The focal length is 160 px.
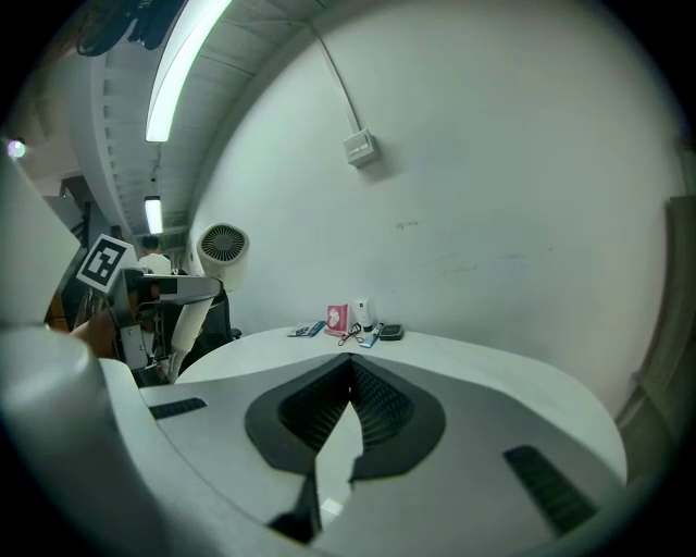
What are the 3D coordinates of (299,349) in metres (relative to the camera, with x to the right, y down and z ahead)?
(-0.172, 0.253, 0.523)

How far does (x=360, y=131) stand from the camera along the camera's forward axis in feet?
1.37

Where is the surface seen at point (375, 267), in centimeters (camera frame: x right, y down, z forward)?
(8.2, -2.9, 51.1)

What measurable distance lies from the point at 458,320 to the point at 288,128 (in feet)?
3.24

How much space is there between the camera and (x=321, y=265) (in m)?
0.63

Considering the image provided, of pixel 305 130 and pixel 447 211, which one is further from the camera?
pixel 305 130

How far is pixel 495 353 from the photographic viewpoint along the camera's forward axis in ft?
0.87

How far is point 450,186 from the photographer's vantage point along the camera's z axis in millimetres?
347

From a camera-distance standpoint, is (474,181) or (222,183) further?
(222,183)

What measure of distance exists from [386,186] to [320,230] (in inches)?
11.17

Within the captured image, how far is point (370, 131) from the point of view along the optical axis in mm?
408

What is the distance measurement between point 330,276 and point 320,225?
7.73 inches

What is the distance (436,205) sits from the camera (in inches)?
14.88

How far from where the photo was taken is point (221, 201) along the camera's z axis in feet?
3.57

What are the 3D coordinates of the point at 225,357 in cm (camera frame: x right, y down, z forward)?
(-51.6, 33.8, 54.7)

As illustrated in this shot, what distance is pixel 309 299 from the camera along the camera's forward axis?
28.14 inches

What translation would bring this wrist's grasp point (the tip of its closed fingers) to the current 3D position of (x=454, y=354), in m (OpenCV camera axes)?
(0.245, 0.125, 0.211)

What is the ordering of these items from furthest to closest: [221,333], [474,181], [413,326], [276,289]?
[221,333]
[276,289]
[413,326]
[474,181]

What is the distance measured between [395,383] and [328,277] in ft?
1.86

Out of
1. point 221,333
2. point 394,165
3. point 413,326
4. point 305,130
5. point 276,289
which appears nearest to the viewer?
point 394,165

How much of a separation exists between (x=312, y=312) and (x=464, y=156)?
77.6cm

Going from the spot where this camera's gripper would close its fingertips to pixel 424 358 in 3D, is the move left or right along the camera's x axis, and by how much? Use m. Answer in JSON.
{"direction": "right", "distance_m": 0.181}

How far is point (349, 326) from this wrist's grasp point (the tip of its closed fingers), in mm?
489

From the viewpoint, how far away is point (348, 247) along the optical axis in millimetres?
548

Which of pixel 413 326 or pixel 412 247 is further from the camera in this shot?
pixel 413 326

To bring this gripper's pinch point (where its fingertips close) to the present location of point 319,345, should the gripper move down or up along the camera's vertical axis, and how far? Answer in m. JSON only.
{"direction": "down", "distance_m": 0.182}

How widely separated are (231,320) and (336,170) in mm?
1789
